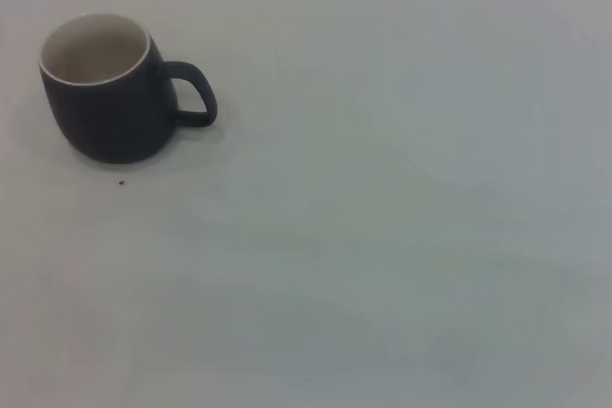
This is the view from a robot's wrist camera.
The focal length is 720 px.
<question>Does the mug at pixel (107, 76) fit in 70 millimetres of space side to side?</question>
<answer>No.</answer>
